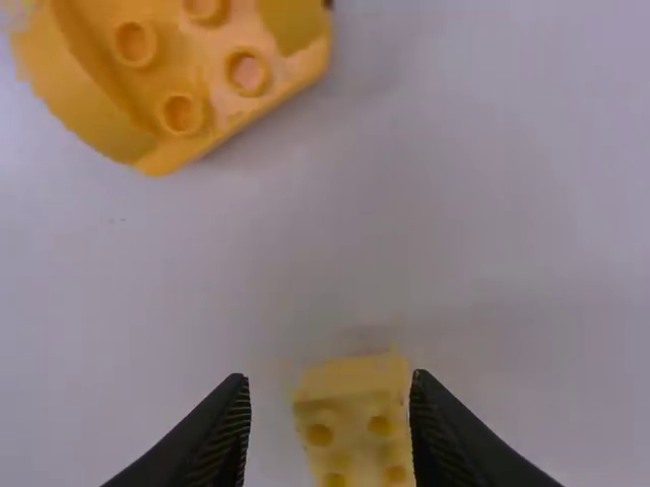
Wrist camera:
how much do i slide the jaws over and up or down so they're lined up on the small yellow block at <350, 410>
0.6 cm to the right and 1.1 cm down.
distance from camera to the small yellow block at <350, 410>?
10.4 cm.
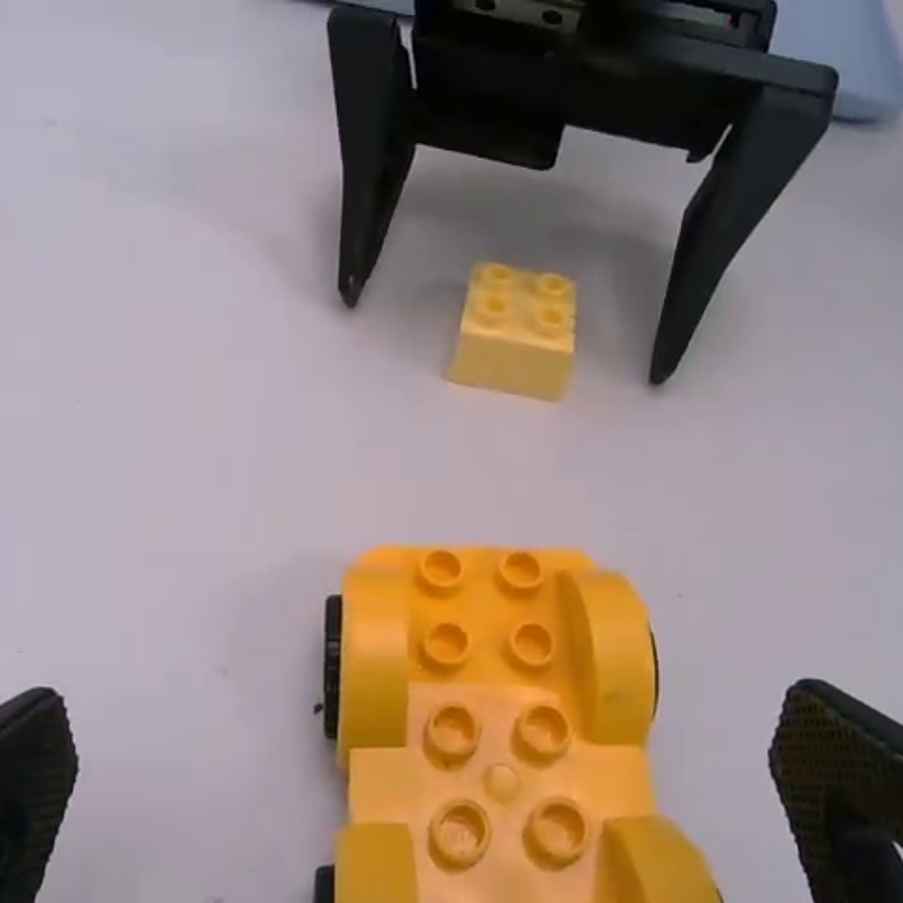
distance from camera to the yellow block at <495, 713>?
13.0 cm.
